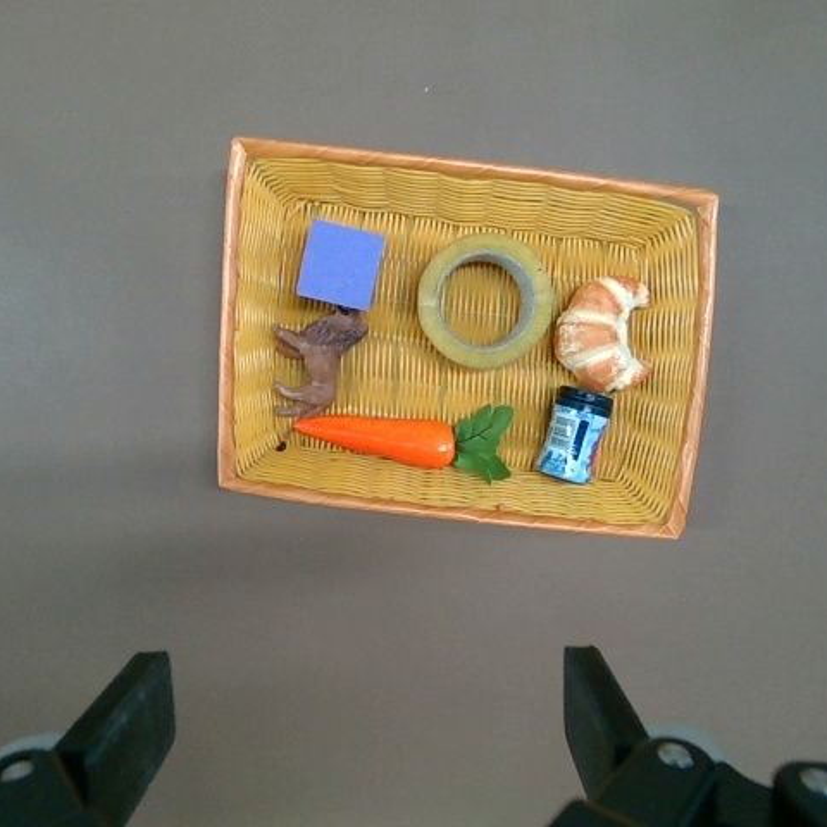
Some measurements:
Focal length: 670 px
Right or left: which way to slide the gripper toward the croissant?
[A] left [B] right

B

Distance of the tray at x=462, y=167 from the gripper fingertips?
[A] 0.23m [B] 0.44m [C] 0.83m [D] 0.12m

B

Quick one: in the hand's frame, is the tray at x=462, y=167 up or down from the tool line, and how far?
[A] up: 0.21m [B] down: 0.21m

A

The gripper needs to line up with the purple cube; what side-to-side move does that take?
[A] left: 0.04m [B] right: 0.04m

A

